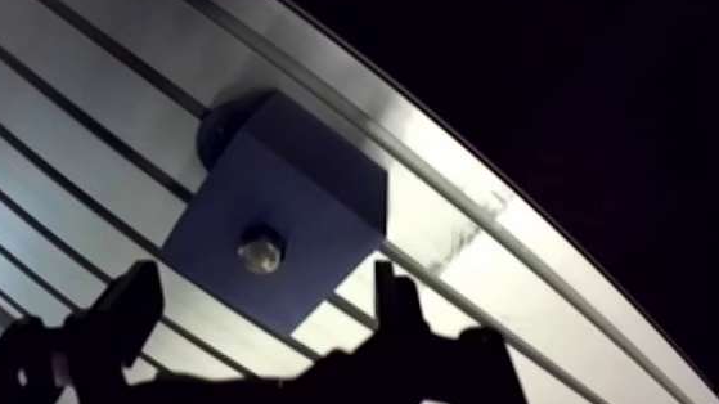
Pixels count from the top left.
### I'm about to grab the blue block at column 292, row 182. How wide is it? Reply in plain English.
From the image, the width of the blue block at column 292, row 182 is estimated at 7.3 centimeters.

